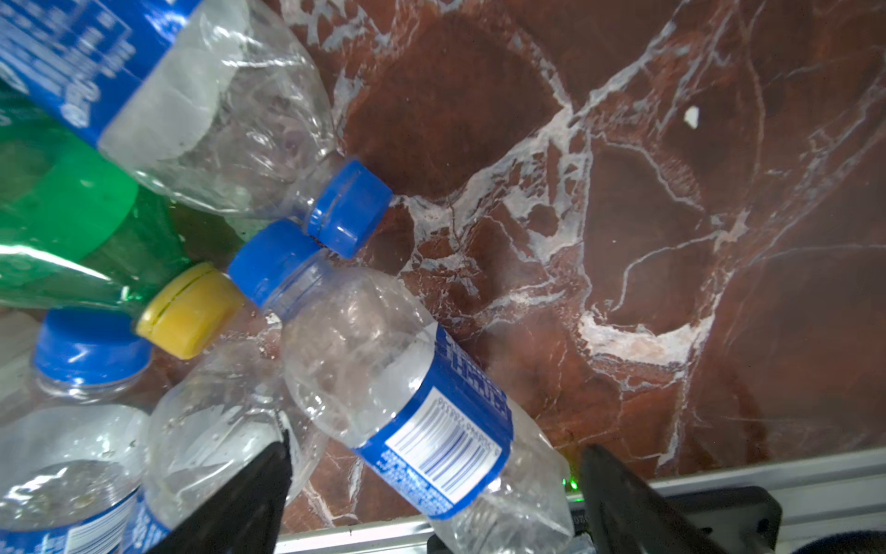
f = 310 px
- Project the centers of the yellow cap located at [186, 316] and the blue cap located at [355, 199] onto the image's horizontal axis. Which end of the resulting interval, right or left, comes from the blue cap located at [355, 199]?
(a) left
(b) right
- b
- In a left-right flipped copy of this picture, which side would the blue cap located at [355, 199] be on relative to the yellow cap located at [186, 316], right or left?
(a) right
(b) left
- b
